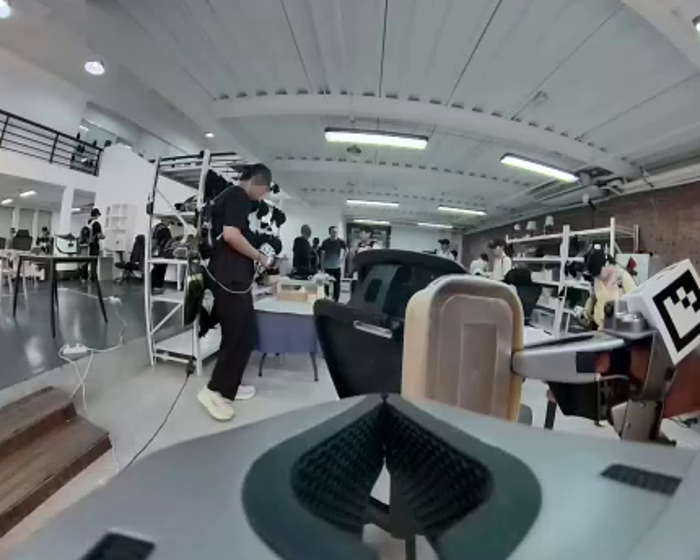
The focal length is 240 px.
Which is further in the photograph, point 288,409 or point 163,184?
point 163,184

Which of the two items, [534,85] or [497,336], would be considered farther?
[534,85]

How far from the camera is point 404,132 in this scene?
2781mm

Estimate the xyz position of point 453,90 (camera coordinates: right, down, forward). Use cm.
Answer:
(95.1, -183.8, 186.5)

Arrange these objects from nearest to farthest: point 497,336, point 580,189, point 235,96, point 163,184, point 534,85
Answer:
point 497,336 < point 534,85 < point 235,96 < point 580,189 < point 163,184

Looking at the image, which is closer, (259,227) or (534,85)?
(534,85)

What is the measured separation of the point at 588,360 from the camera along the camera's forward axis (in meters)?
0.15

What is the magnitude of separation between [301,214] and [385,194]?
1784mm

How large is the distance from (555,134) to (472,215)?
2.73 meters

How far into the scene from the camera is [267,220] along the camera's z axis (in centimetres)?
367.3

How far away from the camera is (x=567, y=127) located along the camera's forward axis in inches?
72.51

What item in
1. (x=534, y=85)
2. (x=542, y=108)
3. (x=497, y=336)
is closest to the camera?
(x=497, y=336)

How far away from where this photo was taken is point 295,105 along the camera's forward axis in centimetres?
228.6

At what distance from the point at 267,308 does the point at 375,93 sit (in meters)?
2.37

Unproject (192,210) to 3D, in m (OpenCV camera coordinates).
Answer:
(-1.492, -0.640, 2.101)

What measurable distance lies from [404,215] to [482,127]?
2762 millimetres

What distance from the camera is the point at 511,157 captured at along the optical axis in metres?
2.26

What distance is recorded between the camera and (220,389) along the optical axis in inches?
60.00

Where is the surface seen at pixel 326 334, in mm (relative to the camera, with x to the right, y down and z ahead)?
(-66, 149, 664)

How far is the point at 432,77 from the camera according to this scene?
1757 millimetres

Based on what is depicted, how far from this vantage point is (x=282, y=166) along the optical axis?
13.583 ft

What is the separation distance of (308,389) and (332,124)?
3034 mm

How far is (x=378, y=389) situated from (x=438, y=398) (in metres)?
0.39
